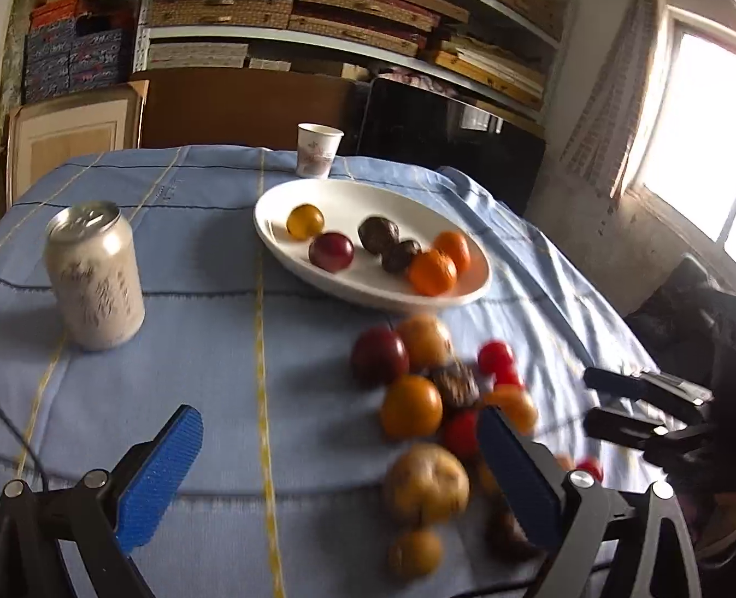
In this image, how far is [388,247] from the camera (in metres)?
0.319

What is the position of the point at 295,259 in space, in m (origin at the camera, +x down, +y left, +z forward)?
(-0.030, 0.056, 0.254)

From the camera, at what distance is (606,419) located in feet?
0.472

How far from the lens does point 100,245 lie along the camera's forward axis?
0.473 feet

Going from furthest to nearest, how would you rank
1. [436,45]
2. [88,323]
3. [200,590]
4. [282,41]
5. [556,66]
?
[556,66] > [436,45] > [282,41] > [88,323] > [200,590]

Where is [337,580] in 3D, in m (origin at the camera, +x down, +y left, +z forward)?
(0.135, 0.011, 0.119)

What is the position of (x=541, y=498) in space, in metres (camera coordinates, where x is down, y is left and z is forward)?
(0.048, -0.044, 0.064)

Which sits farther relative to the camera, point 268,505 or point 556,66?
point 556,66

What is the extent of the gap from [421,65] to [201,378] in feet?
4.890

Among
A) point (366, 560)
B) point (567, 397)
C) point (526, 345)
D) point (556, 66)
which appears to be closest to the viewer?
point (366, 560)

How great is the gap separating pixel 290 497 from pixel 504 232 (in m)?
0.539

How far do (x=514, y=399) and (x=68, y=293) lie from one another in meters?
0.287

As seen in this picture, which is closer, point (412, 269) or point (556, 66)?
point (412, 269)

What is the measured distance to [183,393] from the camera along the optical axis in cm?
17.9

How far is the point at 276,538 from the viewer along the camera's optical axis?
5.13 inches

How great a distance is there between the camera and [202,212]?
35.2 cm

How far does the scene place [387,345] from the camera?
0.212m

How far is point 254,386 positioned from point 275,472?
0.195 ft

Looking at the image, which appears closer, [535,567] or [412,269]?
[535,567]

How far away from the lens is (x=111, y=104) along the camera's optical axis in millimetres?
798

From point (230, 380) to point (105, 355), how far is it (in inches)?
3.75

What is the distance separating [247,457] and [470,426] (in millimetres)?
133

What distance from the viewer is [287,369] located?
0.218 m
